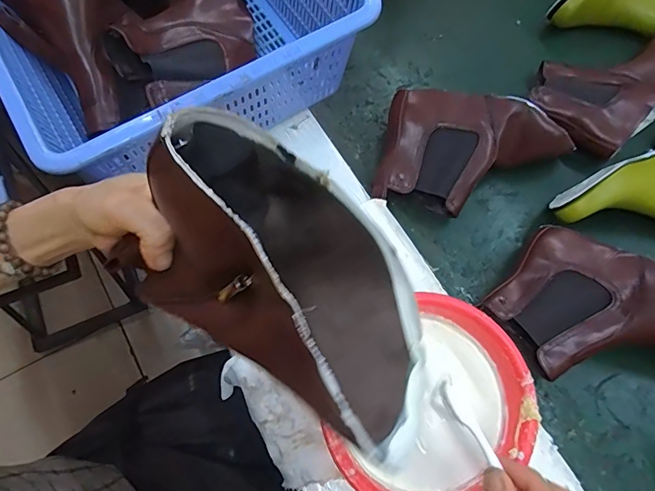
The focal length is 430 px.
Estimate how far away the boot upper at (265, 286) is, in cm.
27.8
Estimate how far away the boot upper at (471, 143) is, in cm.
56.7
